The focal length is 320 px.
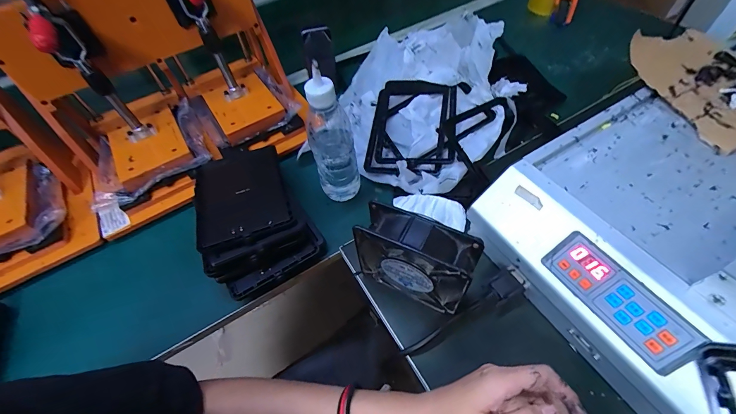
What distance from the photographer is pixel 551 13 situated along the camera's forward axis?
71.4cm

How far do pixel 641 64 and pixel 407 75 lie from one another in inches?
12.31

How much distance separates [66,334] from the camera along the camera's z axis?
1.458 ft

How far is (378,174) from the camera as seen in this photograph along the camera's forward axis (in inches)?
19.46

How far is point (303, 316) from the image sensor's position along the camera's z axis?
1179mm

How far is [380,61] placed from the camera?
627 millimetres

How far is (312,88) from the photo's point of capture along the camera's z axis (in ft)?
1.135

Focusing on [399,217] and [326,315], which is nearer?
[399,217]

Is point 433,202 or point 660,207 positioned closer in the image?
point 660,207

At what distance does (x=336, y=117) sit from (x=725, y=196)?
1.308ft

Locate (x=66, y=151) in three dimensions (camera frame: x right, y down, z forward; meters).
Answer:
(-0.504, -0.093, 0.529)

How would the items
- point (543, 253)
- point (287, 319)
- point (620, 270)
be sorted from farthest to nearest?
point (287, 319), point (543, 253), point (620, 270)

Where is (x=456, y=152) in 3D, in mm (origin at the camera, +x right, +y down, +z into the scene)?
(127, -79, 456)

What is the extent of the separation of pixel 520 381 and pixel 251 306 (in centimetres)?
31.7

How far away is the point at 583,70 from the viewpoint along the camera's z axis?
0.618m

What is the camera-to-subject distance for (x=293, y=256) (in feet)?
1.336

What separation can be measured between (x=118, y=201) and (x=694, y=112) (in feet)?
2.413

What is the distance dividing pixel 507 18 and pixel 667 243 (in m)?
0.675

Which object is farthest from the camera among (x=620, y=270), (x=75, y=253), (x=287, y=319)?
(x=287, y=319)

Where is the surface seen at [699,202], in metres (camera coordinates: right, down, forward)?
(0.304, -0.004, 0.290)

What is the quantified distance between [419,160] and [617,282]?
0.912 feet

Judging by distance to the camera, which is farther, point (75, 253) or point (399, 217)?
point (75, 253)

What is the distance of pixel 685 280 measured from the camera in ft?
0.818
